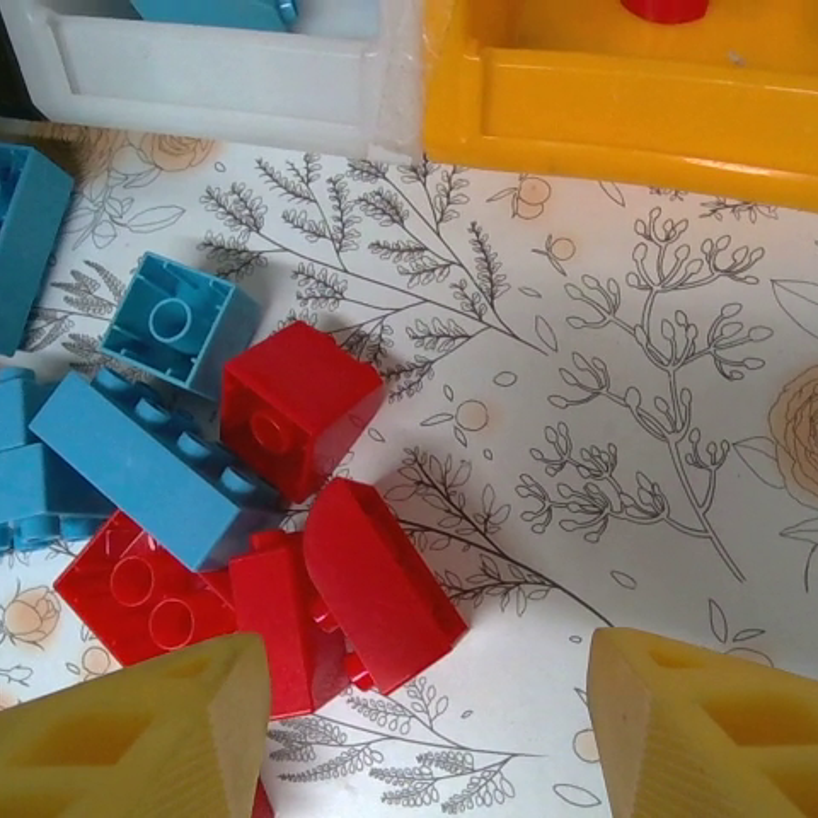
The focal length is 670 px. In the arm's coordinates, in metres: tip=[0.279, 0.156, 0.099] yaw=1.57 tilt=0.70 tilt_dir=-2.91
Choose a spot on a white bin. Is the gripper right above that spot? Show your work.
White bin: at (334, 86)
Going straight down, the gripper lands at: (487, 618)
Gap right in the picture ≈ -0.029 m
Gap up in the picture ≈ 0.133 m
Picture right, in the arm's axes = (cos(yaw), sin(yaw)) = (cos(1.57), sin(1.57)) = (0.001, 1.000)
Picture up, in the arm's axes = (-sin(yaw), cos(yaw)) = (-1.000, 0.001)
Move = gap right · picture right + gap up · picture up = -0.029 · (0.001, 1.000) + 0.133 · (-1.000, 0.001) = (-0.133, -0.029) m
Goal = tip + move = (0.279, 0.156) + (-0.133, -0.029) = (0.146, 0.127) m
Distance to move = √((-0.133)² + (-0.029)²) = 0.136 m
Lined up (within 0.02 m)? 0.136 ≥ 0.02, so no
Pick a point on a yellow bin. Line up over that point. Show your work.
Yellow bin: at (796, 103)
Going straight down, the gripper lands at: (487, 618)
Gap right in the picture ≈ 0.077 m
Gap up in the picture ≈ 0.110 m
Picture right, in the arm's axes = (cos(yaw), sin(yaw)) = (cos(1.57), sin(1.57)) = (0.001, 1.000)
Picture up, in the arm's axes = (-sin(yaw), cos(yaw)) = (-1.000, 0.001)
Move = gap right · picture right + gap up · picture up = 0.077 · (0.001, 1.000) + 0.110 · (-1.000, 0.001) = (-0.110, 0.077) m
Goal = tip + move = (0.279, 0.156) + (-0.110, 0.077) = (0.169, 0.233) m
Distance to move = √((-0.110)² + 0.077²) = 0.134 m
Lined up to begin with (within 0.02 m)? 0.134 ≥ 0.02, so no
